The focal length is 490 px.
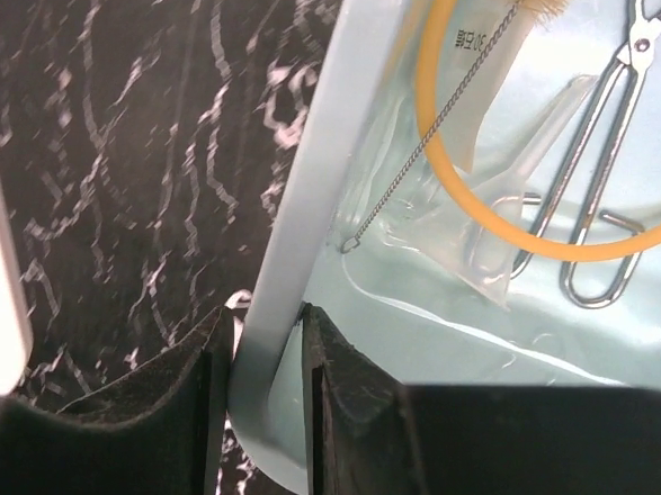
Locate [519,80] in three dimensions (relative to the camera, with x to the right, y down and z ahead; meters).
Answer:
(0.086, -0.076, 0.232)

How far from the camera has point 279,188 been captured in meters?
0.265

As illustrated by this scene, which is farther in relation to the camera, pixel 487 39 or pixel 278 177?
pixel 278 177

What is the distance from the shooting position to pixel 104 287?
0.312 m

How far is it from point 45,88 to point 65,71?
18 mm

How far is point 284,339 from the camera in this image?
12.3 cm

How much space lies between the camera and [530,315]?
0.889 ft

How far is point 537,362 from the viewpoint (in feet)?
0.858

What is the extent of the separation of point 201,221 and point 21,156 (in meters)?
0.121

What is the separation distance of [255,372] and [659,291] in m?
0.228

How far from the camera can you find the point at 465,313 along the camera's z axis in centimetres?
27.4

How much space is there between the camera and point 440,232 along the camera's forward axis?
10.42 inches

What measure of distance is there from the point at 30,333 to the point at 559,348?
13.72 inches

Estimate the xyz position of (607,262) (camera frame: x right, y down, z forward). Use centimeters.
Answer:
(14.1, 0.8, 25.9)

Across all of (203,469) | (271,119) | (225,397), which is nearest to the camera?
(203,469)

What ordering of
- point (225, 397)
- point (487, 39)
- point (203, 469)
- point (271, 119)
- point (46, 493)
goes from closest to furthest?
1. point (46, 493)
2. point (203, 469)
3. point (225, 397)
4. point (487, 39)
5. point (271, 119)

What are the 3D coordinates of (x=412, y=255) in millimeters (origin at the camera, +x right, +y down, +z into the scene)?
(44, 5, 272)

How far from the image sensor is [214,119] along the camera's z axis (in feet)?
0.845

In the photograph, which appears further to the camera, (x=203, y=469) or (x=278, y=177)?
(x=278, y=177)

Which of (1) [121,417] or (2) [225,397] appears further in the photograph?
(2) [225,397]

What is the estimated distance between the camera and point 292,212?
0.361ft

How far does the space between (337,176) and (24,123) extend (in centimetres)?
26.0

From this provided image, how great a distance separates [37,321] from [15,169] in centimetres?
11.2
